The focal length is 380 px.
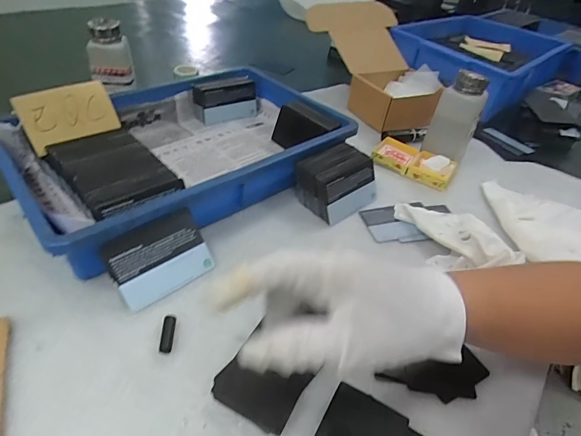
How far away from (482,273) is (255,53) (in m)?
1.145

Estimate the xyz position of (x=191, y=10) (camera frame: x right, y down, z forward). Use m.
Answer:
(-0.471, -0.983, 1.823)

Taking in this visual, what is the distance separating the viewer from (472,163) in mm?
570

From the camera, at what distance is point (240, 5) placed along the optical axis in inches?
43.44

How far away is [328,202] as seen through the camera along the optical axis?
42.3 centimetres

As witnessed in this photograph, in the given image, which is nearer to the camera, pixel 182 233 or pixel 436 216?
pixel 182 233

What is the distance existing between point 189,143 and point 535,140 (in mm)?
554

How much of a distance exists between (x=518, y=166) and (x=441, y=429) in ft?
1.476

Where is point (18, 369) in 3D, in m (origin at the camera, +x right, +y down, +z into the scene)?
(-0.198, 0.110, 0.280)

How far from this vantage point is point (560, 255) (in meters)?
0.433

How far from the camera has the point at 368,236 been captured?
0.429m

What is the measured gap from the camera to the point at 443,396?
0.969ft

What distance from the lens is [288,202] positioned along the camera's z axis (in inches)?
18.09

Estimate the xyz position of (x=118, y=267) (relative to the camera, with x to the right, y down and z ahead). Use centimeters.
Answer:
(-14.5, 4.2, 32.4)

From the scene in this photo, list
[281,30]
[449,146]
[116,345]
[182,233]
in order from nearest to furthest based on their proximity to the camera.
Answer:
[116,345] < [182,233] < [449,146] < [281,30]

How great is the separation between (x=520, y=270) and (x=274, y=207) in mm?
254

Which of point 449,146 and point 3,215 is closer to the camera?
point 3,215

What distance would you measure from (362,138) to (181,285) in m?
0.374

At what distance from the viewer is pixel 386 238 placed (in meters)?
0.428

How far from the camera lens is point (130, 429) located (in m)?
0.260

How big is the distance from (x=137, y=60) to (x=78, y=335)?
4.620ft

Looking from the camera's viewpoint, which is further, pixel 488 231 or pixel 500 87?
pixel 500 87

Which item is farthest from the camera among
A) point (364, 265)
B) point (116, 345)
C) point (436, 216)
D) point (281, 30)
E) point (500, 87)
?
point (281, 30)
